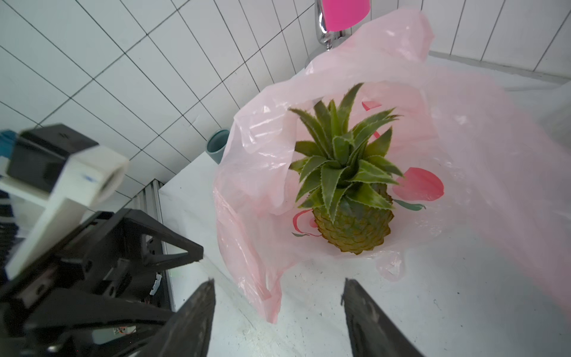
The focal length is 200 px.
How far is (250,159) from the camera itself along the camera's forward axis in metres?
0.199

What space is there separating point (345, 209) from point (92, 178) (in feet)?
0.644

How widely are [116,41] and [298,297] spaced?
0.568 metres

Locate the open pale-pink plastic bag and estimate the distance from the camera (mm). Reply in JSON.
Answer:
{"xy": [256, 173], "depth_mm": 206}

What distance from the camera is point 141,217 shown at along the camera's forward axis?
0.635 feet

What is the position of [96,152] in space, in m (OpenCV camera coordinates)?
(-0.120, -0.016, 0.132)

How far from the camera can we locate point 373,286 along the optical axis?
10.57 inches

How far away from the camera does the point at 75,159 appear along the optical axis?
0.116 metres

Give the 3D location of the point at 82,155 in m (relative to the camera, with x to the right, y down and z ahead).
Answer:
(-0.119, -0.013, 0.121)

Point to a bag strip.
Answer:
(271, 305)

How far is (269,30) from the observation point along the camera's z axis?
552mm

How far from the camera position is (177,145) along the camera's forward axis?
585mm

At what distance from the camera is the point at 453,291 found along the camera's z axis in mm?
236

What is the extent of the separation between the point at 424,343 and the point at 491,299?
3.37 inches

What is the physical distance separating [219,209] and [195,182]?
0.355m

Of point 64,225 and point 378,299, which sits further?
point 378,299

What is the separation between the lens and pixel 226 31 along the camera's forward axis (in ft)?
1.642

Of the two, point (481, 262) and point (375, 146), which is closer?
point (375, 146)

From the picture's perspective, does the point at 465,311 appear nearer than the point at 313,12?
Yes
